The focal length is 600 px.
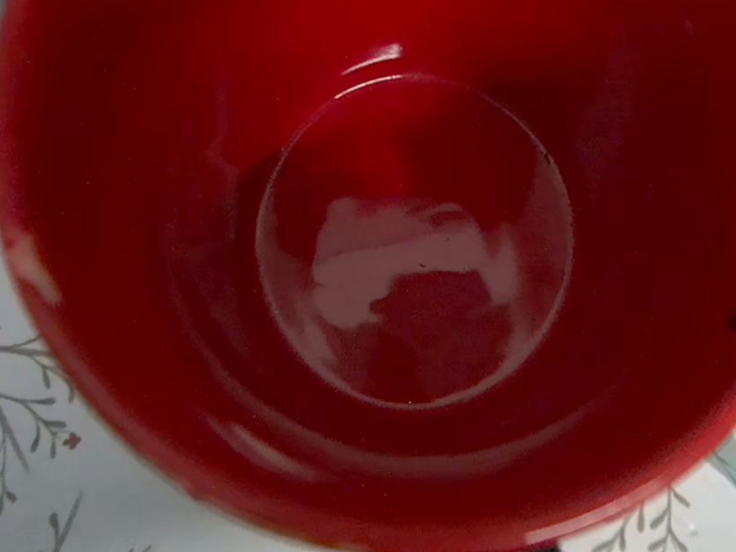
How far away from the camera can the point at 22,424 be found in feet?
0.621

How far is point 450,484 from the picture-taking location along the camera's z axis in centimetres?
8.2

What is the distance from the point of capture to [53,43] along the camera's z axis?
0.231 feet

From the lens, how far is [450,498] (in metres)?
0.073

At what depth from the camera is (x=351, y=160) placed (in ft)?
0.415

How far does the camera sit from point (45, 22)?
0.224ft

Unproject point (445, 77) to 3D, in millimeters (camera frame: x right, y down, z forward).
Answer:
(17, -41, 126)

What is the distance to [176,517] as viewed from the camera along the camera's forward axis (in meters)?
0.179

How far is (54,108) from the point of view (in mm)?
72

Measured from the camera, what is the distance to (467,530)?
2.28 inches
